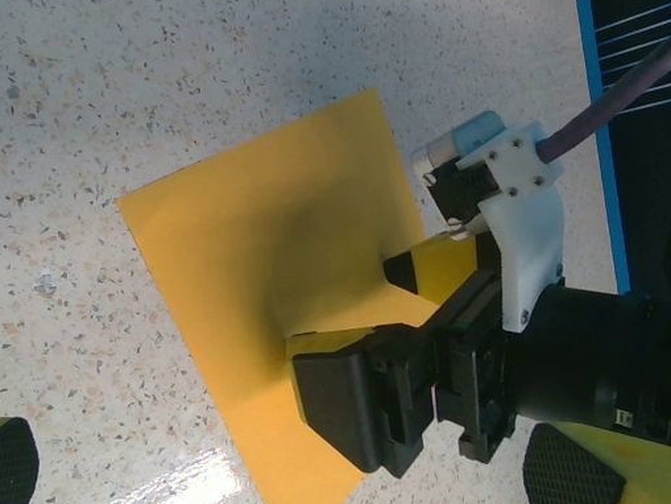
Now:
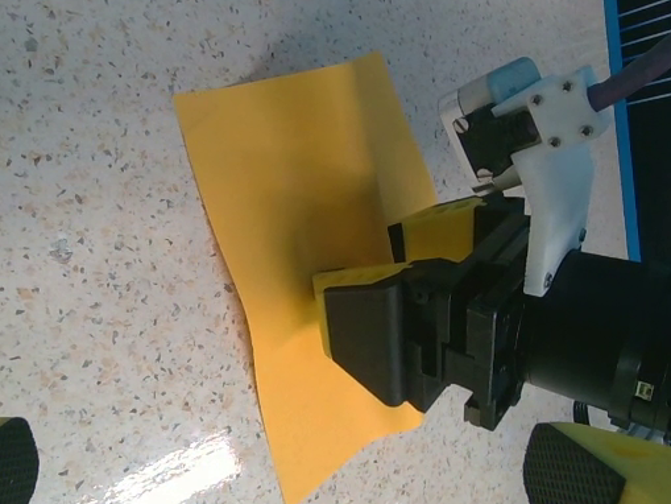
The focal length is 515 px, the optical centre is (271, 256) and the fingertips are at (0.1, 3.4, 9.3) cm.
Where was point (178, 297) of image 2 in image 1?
[161, 325]
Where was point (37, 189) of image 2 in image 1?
[21, 228]
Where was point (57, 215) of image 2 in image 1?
[41, 252]
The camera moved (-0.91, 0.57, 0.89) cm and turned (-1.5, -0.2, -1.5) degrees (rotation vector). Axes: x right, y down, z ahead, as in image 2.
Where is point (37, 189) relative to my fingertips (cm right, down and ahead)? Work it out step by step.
Same point in image 1: (21, 228)
Lens distortion: small
Without the rotation = (21, 228) rotated by (1.5, 0.2, 1.5) degrees = (24, 208)
Shift in y = 208 - 189 = 19 px
Pixels from centre = 208 - 256 = -48 px
Depth = (focal length * move down - pixels from centre * move ahead) / shift = (515 * 0.57 - (-48) * 0.89) / 19 = (293.55 - (-42.72)) / 19 = 336.27 / 19 = 17.7 cm
Right of the camera = (x - centre x) * depth / focal length = (37 - 271) * 17.7 / 515 = -8.0 cm
Down from the camera = (y - centre y) * depth / focal length = (189 - 256) * 17.7 / 515 = -2.3 cm
Offset = (right, down, depth) - fingertips = (-8.0, -2.3, 17.7) - (0.1, 3.4, 9.3) = (-8.1, -5.7, 8.4) cm
Between the fingers? no
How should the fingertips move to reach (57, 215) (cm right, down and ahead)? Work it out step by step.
Same point in image 1: (41, 252)
Lens distortion: small
Without the rotation = (41, 252) rotated by (1.5, 0.2, 1.5) degrees = (43, 233)
Shift in y = 233 - 215 = 18 px
Pixels from centre = 233 - 256 = -23 px
Depth = (focal length * move down - pixels from centre * move ahead) / shift = (515 * 0.57 - (-23) * 0.89) / 18 = (293.55 - (-20.47)) / 18 = 314.02 / 18 = 17.4 cm
Right of the camera = (x - centre x) * depth / focal length = (57 - 271) * 17.4 / 515 = -7.2 cm
Down from the camera = (y - centre y) * depth / focal length = (215 - 256) * 17.4 / 515 = -1.4 cm
Offset = (right, down, depth) - fingertips = (-7.2, -1.4, 17.4) - (0.1, 3.4, 9.3) = (-7.3, -4.8, 8.1) cm
Between the fingers? no
